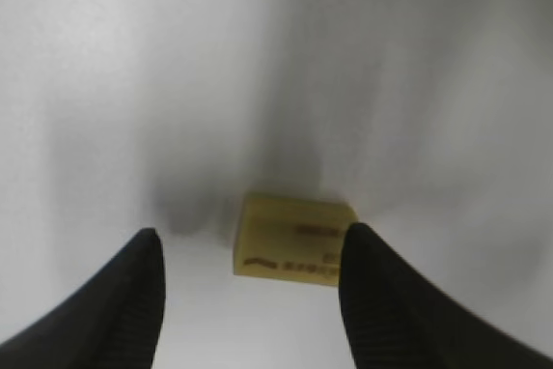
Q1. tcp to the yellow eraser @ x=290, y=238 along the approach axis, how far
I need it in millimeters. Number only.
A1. 6

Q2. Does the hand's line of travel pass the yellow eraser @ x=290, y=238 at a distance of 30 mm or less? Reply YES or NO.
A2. YES.

